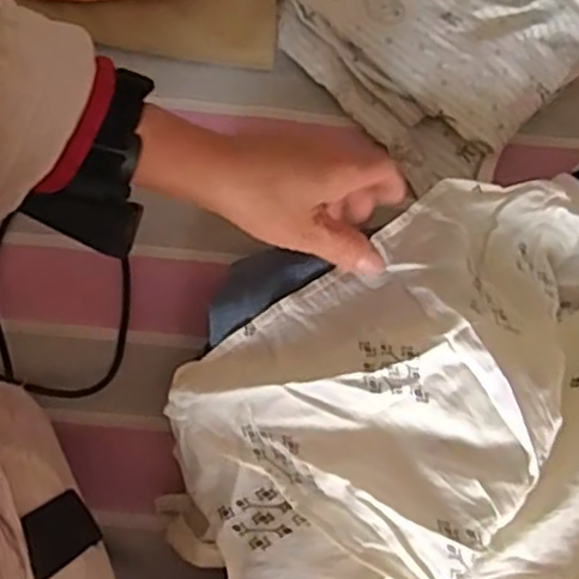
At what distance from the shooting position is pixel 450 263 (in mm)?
470

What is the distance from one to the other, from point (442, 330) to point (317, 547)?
144 mm

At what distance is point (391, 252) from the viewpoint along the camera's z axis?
488 millimetres

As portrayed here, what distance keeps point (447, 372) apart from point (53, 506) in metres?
0.23

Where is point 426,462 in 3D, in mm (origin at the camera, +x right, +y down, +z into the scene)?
(76, 96, 450)

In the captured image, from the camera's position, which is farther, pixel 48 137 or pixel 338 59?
pixel 338 59

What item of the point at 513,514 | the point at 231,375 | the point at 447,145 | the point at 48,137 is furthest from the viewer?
the point at 447,145

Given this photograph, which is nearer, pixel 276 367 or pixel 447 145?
pixel 276 367

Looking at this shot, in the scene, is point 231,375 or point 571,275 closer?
point 231,375

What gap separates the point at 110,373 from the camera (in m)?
0.55

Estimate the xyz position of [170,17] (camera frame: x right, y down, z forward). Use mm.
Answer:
(-95, -218, 604)

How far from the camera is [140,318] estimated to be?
0.56m

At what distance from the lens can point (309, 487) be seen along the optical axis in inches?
18.38

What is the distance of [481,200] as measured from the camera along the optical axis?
0.51 metres

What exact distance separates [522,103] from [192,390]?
12.66 inches

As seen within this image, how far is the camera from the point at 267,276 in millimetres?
494

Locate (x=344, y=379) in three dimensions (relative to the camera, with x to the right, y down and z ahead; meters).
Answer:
(0.031, 0.051, 0.455)

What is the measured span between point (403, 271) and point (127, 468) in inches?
9.04

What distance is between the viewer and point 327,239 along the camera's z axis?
1.430 feet

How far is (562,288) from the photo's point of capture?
0.54 metres

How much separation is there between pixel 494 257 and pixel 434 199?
0.06 meters

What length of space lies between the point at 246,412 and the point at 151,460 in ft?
0.33

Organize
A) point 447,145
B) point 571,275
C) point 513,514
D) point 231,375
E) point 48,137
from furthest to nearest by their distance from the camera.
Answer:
point 447,145
point 571,275
point 231,375
point 513,514
point 48,137
